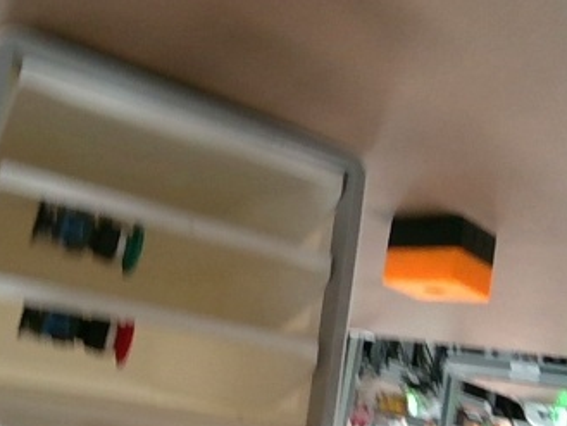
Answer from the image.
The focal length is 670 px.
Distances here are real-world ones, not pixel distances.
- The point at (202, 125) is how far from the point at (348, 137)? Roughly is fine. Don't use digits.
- Eleven centimetres.
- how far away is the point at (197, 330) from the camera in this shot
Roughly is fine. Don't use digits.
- Forty-four centimetres.
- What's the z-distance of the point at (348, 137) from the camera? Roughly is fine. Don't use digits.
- Forty-nine centimetres.
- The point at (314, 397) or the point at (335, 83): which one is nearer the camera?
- The point at (335, 83).
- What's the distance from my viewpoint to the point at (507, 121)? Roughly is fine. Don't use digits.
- Forty-three centimetres.
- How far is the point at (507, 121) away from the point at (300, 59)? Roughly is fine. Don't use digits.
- Fourteen centimetres.
